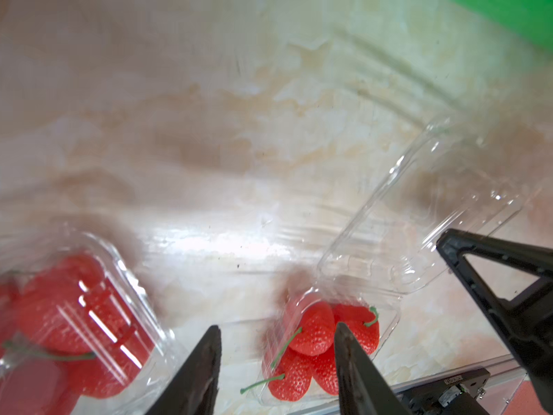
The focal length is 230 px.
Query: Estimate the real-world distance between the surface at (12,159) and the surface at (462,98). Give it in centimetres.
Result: It's about 28.6 centimetres.
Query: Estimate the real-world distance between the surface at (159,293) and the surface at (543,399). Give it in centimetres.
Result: It's about 21.7 centimetres.
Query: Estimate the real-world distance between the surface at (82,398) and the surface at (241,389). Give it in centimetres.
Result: It's about 11.3 centimetres.
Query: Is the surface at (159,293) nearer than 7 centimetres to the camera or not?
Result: nope
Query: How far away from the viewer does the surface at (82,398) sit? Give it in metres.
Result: 0.152 metres.
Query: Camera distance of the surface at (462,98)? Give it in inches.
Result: Roughly 7.3 inches.
